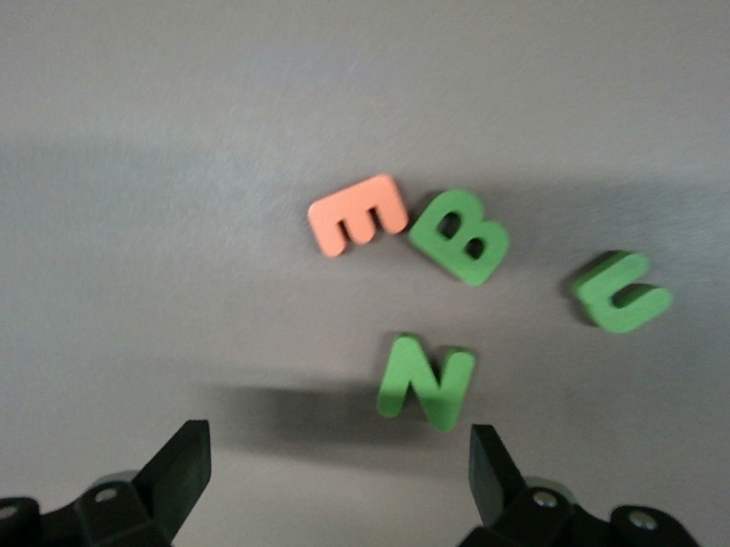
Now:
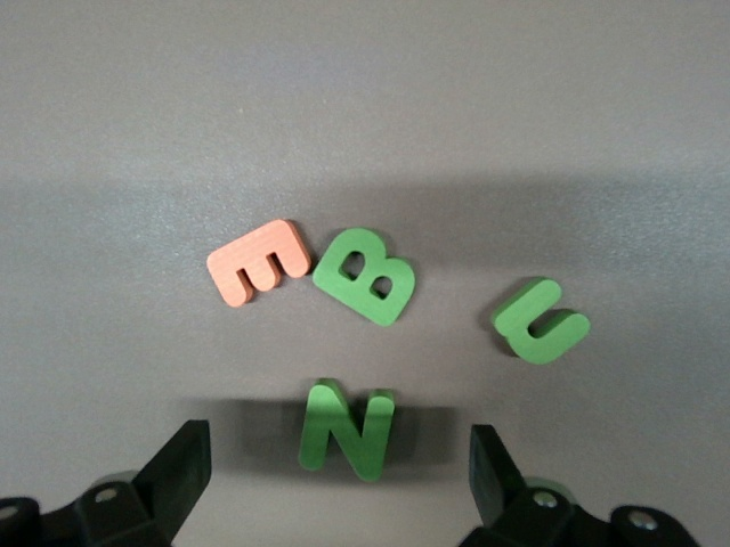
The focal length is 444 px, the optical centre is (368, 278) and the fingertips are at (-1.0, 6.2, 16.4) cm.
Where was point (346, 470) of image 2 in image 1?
[418, 420]
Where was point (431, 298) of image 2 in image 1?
[519, 263]
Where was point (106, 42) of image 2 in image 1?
out of view
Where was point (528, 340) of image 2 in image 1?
[609, 309]
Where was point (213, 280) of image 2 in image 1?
[312, 229]
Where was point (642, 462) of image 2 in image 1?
[699, 436]
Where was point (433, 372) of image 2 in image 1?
[511, 334]
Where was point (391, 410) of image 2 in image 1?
[470, 367]
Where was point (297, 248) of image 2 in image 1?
[396, 205]
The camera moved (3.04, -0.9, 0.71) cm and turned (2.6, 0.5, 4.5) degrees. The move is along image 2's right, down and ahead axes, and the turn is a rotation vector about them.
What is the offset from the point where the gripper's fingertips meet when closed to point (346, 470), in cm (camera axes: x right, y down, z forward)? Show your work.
Match in image 1: (418, 420)
Lens distortion: small
Corrected for the turn = (418, 420) rotated by (-2.6, -0.5, -4.5) degrees = (427, 438)
Shift in x = 427 - 346 = 81 px
Pixels from centre = 427 - 368 = 59 px
Depth = (focal length * move right - pixels from centre * move ahead) / shift = (444 * 3.04 - 59 * 0.71) / 81 = (1349.76 - 41.89) / 81 = 1307.87 / 81 = 16.1 cm
Right of the camera = (x - centre x) * depth / focal length = (346 - 368) * 16.1 / 444 = -0.8 cm
Down from the camera = (y - centre y) * depth / focal length = (470 - 278) * 16.1 / 444 = 7.0 cm
Offset = (right, down, depth) - fingertips = (-0.8, 7.0, 16.1) - (-1.0, 6.2, 16.4) = (0.2, 0.8, -0.3) cm
If I closed now, would that point be between the fingertips? yes
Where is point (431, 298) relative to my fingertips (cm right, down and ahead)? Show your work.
Match in image 1: (519, 263)
Lens distortion: small
Corrected for the turn = (519, 263) rotated by (-2.6, -0.5, -4.5) degrees = (514, 272)
Shift in x = 514 - 431 = 83 px
Pixels from centre = 514 - 368 = 146 px
Depth = (focal length * move right - pixels from centre * move ahead) / shift = (444 * 3.04 - 146 * 0.71) / 83 = (1349.76 - 103.66) / 83 = 1246.1 / 83 = 15.0 cm
Right of the camera = (x - centre x) * depth / focal length = (431 - 368) * 15.0 / 444 = 2.1 cm
Down from the camera = (y - centre y) * depth / focal length = (298 - 278) * 15.0 / 444 = 0.7 cm
Offset = (right, down, depth) - fingertips = (2.1, 0.7, 15.0) - (-1.0, 6.2, 16.4) = (3.1, -5.5, -1.4) cm
If I closed now, would that point be between the fingertips? no
